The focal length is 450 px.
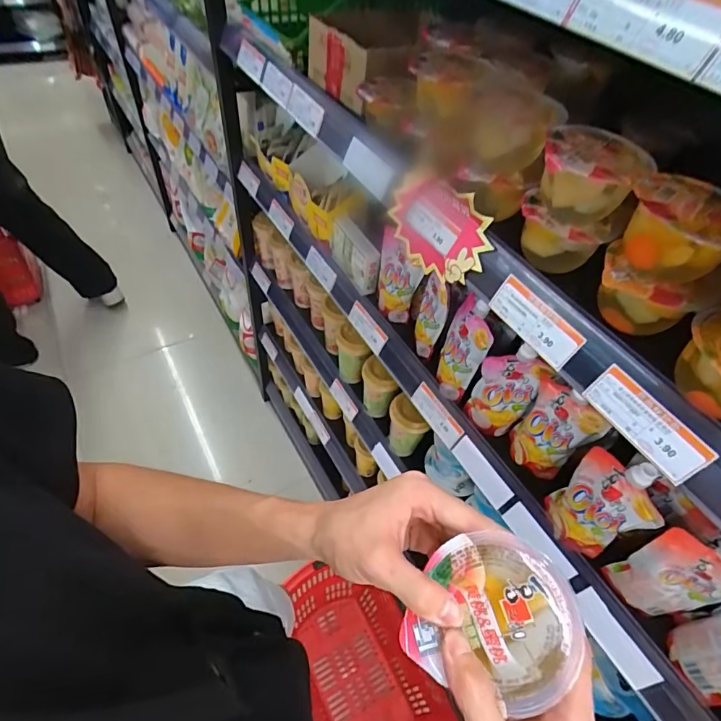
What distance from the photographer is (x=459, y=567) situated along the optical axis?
10.64 inches

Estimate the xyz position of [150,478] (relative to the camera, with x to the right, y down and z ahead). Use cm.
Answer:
(-18.1, 10.2, 38.5)

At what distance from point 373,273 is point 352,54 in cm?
29.1

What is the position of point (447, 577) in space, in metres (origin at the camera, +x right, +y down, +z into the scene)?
(0.053, 0.131, 0.269)

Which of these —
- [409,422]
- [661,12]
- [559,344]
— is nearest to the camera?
[661,12]

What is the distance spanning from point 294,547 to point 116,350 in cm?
177.3

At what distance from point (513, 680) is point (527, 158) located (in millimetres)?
411

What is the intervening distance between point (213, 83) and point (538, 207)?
3.225 feet

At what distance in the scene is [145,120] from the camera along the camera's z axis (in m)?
1.572

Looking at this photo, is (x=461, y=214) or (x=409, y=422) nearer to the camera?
(x=461, y=214)

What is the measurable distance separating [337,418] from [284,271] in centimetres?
39.9

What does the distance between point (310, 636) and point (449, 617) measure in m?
1.124

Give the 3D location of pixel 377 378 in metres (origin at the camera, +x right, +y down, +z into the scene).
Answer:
(0.031, 0.032, 0.811)

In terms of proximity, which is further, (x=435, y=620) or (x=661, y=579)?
(x=661, y=579)

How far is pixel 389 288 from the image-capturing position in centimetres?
67.2

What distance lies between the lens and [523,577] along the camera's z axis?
0.852ft

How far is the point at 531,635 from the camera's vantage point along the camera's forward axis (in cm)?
24.5

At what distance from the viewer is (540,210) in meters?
0.405

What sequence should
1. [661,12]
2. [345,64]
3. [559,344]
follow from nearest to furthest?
[661,12] < [559,344] < [345,64]

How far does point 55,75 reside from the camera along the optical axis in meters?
2.148

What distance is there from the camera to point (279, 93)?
2.229 feet

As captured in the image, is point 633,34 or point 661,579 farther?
point 661,579

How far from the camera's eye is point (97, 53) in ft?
5.622
